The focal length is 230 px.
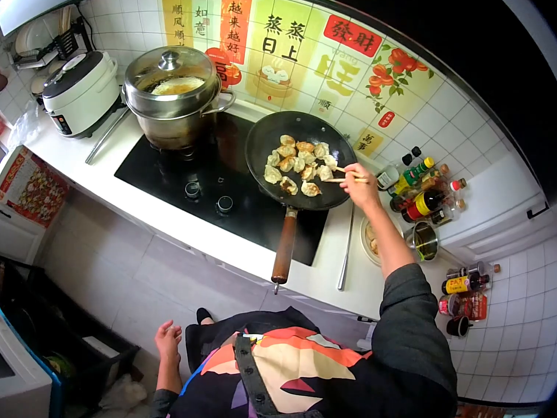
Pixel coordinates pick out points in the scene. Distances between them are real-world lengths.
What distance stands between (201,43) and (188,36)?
6.0 centimetres

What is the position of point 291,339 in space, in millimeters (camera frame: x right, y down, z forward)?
(25, 198, 307)

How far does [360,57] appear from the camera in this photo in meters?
0.480

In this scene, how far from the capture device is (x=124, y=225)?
1142 mm

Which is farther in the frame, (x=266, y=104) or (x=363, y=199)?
(x=266, y=104)

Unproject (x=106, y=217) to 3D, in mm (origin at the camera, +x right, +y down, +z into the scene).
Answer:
(-1131, 53, 1190)

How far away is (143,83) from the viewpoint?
532 mm

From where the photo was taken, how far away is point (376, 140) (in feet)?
2.377

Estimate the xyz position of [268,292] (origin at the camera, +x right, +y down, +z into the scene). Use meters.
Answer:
(-0.049, 0.469, 1.222)

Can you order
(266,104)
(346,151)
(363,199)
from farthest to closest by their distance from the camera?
1. (266,104)
2. (346,151)
3. (363,199)

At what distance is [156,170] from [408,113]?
3.082 feet

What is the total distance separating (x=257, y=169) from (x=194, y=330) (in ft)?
1.887

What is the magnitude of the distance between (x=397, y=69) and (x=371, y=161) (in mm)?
405

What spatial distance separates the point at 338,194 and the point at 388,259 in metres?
0.295

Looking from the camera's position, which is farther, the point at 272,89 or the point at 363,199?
the point at 272,89

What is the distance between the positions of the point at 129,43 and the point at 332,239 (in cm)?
108.7

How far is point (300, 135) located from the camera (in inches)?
27.87

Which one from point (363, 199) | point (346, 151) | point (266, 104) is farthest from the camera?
point (266, 104)

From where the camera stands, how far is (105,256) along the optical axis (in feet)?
3.567

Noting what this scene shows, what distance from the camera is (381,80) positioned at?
51.6cm

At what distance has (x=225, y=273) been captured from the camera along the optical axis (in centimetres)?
115.2

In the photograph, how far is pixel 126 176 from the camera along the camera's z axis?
635 millimetres
